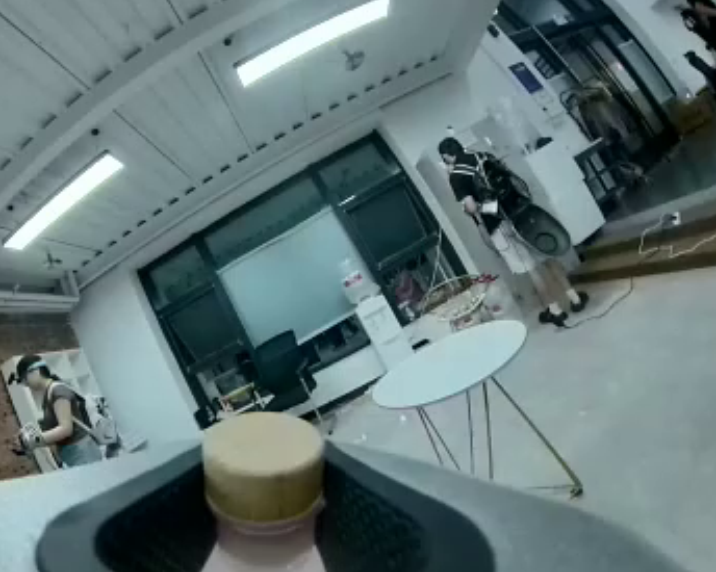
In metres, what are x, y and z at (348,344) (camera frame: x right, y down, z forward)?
(-0.096, 0.672, 3.637)

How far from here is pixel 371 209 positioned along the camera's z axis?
376.5cm

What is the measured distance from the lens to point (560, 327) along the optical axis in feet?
7.777

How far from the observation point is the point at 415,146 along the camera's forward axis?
351.5 centimetres

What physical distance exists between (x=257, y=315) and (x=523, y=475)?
3084 millimetres

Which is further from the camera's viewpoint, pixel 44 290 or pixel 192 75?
pixel 44 290

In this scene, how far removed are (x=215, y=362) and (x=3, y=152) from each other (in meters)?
3.094

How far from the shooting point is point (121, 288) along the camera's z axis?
313.4 cm

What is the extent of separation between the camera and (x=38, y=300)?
227.4 centimetres

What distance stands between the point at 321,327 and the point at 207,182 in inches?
85.21

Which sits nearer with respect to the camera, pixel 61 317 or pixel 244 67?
pixel 244 67

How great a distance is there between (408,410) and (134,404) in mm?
3164

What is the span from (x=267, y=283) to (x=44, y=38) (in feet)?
10.224

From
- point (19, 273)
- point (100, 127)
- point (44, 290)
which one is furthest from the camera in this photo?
point (44, 290)

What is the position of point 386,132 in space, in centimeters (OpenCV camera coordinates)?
(38.5, -179.0, 355.7)

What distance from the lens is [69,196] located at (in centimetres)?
156.5

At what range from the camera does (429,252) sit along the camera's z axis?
3.793 metres

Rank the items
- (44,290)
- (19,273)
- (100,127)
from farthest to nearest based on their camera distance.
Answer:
(44,290) → (19,273) → (100,127)

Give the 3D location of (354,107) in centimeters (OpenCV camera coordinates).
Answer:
(4.1, -206.5, 341.9)

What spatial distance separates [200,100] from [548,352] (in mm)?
3199

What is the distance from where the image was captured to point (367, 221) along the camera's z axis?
3.752 m

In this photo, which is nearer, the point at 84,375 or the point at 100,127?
the point at 100,127

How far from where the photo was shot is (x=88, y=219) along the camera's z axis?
2354mm
